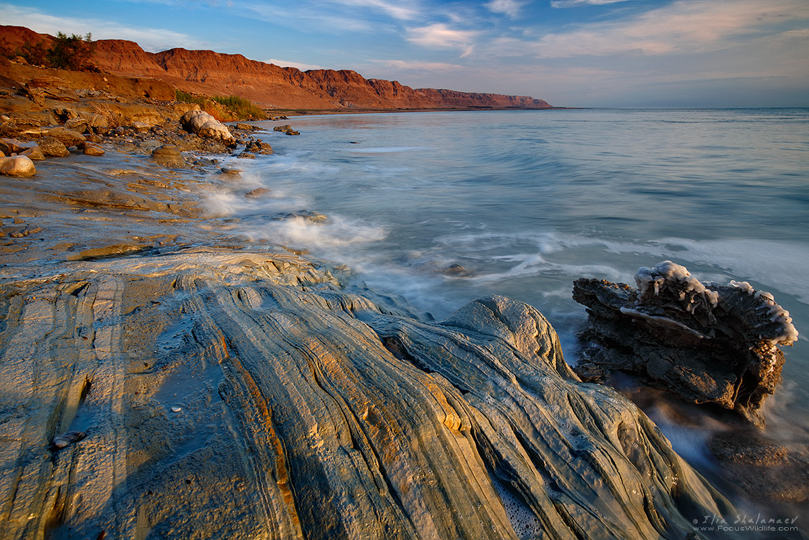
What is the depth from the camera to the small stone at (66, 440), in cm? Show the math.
Edges: (51, 446), (85, 432)
Physical span across the view ≈ 15.2 cm
Span in the image = sqrt((85 - 51)^2 + (446 - 432)^2) = 37 px
Focal length ≈ 390 px
Distance from the camera = focal length * physical span / span in the image = 390 * 15.2 / 37 = 160.2 cm
